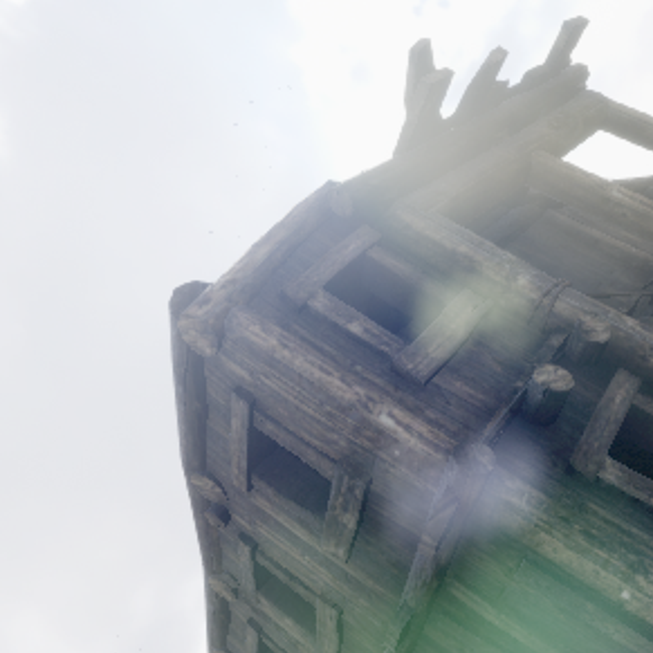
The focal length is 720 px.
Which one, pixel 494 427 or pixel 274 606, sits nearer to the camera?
pixel 494 427

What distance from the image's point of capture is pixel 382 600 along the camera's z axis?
6.62 metres

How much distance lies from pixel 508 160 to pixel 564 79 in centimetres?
240

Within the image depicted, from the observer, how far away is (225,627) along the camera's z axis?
403 inches

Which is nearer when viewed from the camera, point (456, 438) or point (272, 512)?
point (456, 438)

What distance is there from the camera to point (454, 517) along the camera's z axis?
498 cm

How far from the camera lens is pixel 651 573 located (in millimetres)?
4339

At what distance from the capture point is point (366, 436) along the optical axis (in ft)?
17.8

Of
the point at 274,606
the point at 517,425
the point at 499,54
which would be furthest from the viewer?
the point at 274,606

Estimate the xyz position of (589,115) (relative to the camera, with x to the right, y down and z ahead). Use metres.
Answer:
(3.48, -2.80, 9.32)

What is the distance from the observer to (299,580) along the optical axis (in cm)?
766

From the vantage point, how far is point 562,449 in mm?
5285

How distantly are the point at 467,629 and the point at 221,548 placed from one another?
3.88m

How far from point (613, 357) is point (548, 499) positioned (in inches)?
72.7

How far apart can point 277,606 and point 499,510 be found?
14.5 ft

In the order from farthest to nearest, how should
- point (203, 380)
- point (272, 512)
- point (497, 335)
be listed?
point (272, 512), point (203, 380), point (497, 335)

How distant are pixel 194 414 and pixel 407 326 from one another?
323 centimetres

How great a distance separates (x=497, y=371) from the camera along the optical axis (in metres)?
5.94

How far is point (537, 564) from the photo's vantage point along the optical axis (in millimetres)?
4795

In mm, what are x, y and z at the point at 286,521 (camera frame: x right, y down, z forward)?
(-378, 1928, 7110)

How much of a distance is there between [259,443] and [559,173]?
15.1ft

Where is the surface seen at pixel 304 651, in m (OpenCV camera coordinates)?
(-0.27, 3.95, 8.60)

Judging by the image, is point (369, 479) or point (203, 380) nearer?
point (369, 479)
